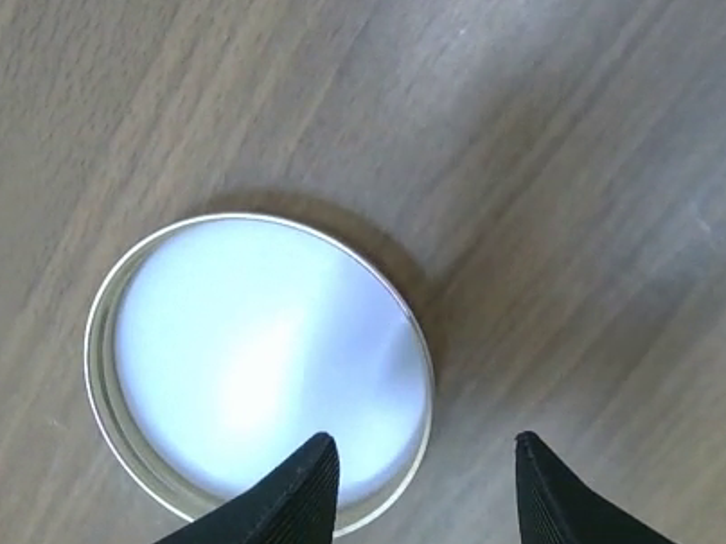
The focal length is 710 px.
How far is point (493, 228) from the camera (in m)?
0.160
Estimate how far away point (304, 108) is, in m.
0.155
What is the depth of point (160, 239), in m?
0.168
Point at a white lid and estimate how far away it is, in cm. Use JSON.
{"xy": [239, 352], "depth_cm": 17.7}
